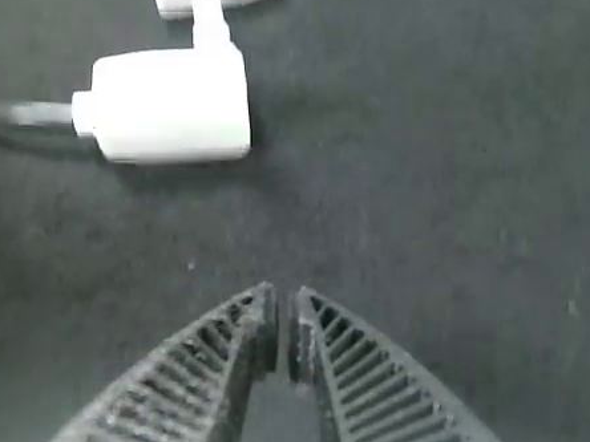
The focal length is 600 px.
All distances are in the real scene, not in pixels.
Measured point to point, the spot at column 190, row 201 and the spot at column 96, row 94 are 4.5 cm apart.
The spot at column 178, row 396 lies at roughly 9.0 cm from the camera.
distance from the spot at column 150, row 118 to the spot at column 178, row 396 is roughly 11.9 cm
